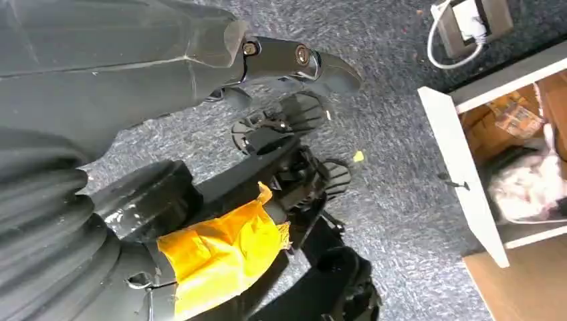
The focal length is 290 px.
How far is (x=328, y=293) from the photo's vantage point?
0.347 metres

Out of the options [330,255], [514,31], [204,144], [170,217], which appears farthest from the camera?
[204,144]

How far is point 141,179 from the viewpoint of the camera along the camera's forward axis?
8.34 inches

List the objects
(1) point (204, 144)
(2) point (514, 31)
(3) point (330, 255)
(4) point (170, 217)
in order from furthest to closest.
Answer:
(1) point (204, 144), (2) point (514, 31), (3) point (330, 255), (4) point (170, 217)

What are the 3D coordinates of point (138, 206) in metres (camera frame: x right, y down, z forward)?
(-0.100, 0.031, 0.191)

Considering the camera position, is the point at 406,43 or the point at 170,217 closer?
the point at 170,217

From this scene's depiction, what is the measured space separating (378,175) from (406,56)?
0.983 ft

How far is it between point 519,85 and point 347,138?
356 mm

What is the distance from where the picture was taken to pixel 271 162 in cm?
28.8

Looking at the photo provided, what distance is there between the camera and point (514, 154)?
2.115 ft

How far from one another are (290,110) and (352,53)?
19.4 cm

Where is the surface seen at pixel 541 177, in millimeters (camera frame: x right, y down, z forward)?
(534, 34, 597)

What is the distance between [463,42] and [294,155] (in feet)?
1.748

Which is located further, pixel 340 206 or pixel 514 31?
pixel 340 206

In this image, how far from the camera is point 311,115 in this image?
71.2cm

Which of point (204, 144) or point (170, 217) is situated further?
point (204, 144)

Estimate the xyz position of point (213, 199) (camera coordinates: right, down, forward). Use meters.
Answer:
(-0.062, 0.032, 0.240)

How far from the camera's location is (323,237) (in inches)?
18.42

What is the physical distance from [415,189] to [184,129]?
648 millimetres

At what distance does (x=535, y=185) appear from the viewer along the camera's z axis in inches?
23.59

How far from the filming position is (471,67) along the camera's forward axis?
0.632 meters

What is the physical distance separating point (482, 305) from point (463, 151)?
629 mm

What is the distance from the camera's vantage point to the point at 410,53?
2.093 feet
